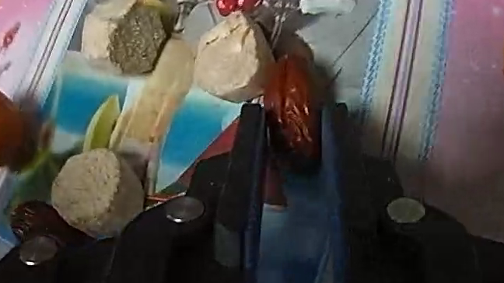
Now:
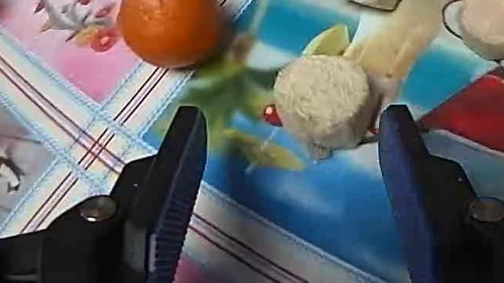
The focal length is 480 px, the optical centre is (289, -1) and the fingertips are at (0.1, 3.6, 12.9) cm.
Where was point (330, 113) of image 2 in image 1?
[93, 209]
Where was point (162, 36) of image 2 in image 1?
out of view
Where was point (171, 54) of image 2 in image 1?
out of view
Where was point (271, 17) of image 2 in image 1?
[64, 101]
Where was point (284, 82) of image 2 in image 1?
[57, 188]
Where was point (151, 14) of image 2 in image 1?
out of view
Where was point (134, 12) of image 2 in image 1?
out of view
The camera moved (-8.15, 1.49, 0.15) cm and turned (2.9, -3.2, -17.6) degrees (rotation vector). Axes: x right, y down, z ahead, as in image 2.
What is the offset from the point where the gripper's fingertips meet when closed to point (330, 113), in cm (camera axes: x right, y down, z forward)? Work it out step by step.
Match in image 1: (93, 209)
Lens distortion: too large to triangulate
Depth: about 12.6 cm
Right of the camera = (x - centre x) * depth / focal length = (330 - 289) * 12.6 / 480 = 1.1 cm
Down from the camera = (y - centre y) * depth / focal length = (113 - (-1)) * 12.6 / 480 = 3.0 cm
From the fingertips = (right, down, depth) - fingertips = (1.1, 3.0, 12.6) - (0.1, 3.6, 12.9) = (1.0, -0.6, -0.3) cm
Between the fingers? yes
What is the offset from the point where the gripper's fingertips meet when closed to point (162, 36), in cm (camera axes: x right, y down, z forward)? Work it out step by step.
Match in image 1: out of view, so can't triangulate
Depth: about 14.5 cm
Right of the camera = (x - centre x) * depth / focal length = (162 - 289) * 14.5 / 480 = -3.8 cm
Down from the camera = (y - centre y) * depth / focal length = (36 - (-1)) * 14.5 / 480 = 1.1 cm
From the fingertips = (right, down, depth) - fingertips = (-3.8, 1.1, 14.5) - (0.1, 3.6, 12.9) = (-3.9, -2.5, 1.6) cm
Between the fingers? no
